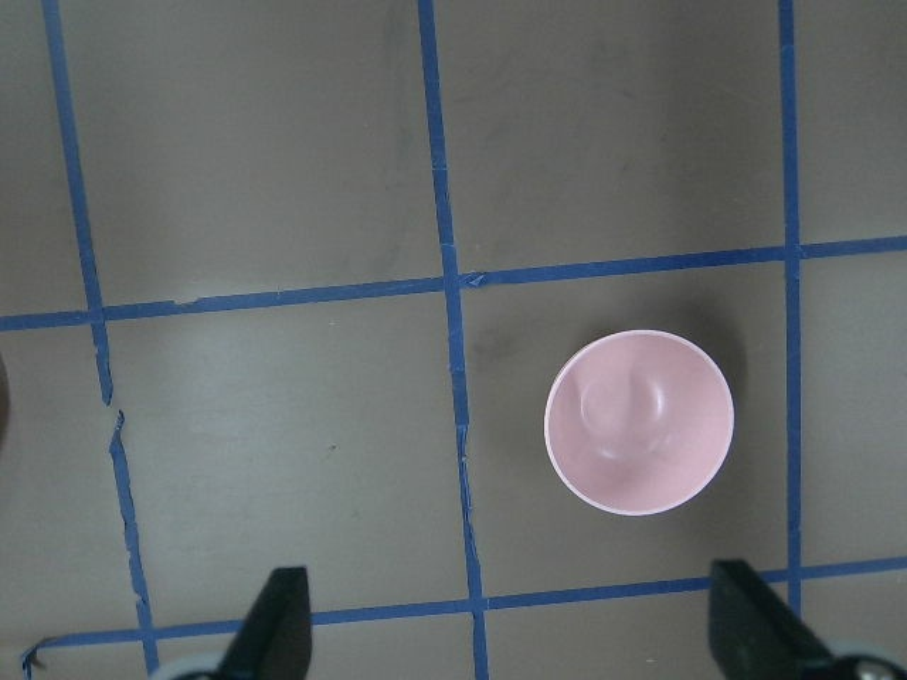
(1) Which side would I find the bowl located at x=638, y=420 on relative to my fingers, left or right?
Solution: right
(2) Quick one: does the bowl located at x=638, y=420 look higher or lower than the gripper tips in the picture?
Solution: higher
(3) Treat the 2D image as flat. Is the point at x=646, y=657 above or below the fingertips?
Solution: below
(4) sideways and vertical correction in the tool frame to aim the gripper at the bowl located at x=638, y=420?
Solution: right by 0.115m and down by 0.029m
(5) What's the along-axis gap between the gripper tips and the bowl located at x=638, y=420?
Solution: approximately 0.307m
